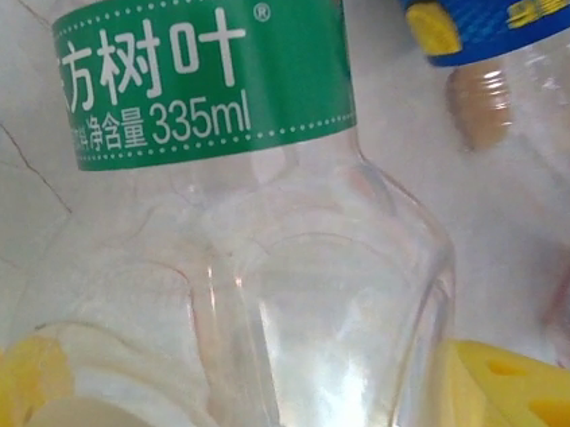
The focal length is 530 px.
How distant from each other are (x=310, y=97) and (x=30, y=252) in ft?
0.237

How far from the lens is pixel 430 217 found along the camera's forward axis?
16.0cm

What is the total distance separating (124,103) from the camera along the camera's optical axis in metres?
0.079

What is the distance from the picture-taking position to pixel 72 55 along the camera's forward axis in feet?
0.266

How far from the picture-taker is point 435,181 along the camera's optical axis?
16.2 centimetres

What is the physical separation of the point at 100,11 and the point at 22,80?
4.3cm

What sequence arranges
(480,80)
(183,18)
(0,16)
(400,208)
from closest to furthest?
(183,18) < (0,16) < (480,80) < (400,208)

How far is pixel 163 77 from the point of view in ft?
0.252

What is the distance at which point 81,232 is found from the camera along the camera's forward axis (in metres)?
0.116

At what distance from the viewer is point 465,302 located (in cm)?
17.2

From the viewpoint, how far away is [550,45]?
10.9cm

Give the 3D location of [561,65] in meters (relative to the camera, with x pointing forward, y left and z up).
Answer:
(0.114, -0.058, 0.032)

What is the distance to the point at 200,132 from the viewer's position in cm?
7.9

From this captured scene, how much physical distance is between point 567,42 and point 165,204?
8.8 cm

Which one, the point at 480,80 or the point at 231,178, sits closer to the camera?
the point at 231,178

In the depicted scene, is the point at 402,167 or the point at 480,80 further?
the point at 402,167

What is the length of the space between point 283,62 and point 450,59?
0.059 metres

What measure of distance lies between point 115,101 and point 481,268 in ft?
0.439

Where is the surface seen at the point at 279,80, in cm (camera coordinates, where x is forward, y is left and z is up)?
(8.1, 0.1, 2.1)

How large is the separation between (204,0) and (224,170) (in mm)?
26

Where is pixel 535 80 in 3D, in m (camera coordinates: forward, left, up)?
(0.119, -0.055, 0.030)

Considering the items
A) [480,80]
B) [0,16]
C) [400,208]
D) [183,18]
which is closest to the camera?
[183,18]

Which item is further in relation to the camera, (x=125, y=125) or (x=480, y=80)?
(x=480, y=80)
